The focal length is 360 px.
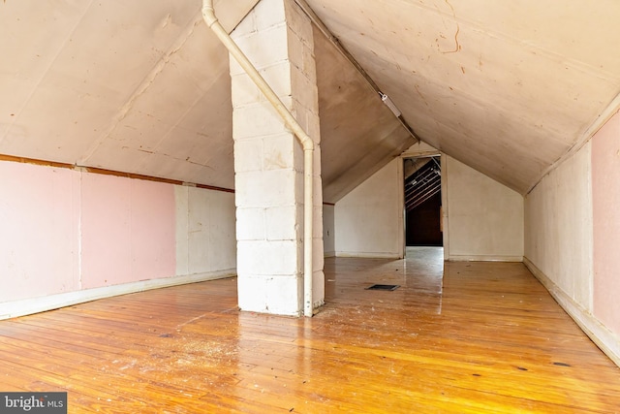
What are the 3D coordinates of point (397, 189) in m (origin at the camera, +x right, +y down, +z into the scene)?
(1.91, -0.38, 7.77)

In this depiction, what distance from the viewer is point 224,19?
2.87 meters

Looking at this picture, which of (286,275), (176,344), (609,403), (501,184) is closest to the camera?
(609,403)

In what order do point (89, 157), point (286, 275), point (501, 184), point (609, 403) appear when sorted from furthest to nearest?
point (501, 184)
point (89, 157)
point (286, 275)
point (609, 403)

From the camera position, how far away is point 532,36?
5.24ft

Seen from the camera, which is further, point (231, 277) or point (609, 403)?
point (231, 277)

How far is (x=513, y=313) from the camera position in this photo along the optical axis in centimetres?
273

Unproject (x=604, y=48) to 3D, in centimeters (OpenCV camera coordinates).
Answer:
(113, -60, 136)

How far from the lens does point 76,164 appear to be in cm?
338

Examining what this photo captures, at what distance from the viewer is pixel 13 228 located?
2.90 meters

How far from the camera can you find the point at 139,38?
2.70 meters

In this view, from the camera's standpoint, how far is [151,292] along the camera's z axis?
12.6 ft

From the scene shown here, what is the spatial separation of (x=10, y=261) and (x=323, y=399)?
290 centimetres

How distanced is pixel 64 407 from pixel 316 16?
316cm

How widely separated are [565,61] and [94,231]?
3911mm

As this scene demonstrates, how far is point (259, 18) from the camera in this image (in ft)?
9.47

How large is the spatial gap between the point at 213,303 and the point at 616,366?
9.11 ft

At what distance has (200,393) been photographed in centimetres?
144

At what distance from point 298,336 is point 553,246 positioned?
2.88m

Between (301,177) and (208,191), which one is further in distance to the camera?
(208,191)

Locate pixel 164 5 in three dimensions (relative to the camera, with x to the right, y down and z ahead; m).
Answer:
(-1.06, -1.46, 2.59)

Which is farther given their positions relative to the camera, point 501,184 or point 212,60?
point 501,184

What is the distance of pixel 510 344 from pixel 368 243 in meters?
5.99
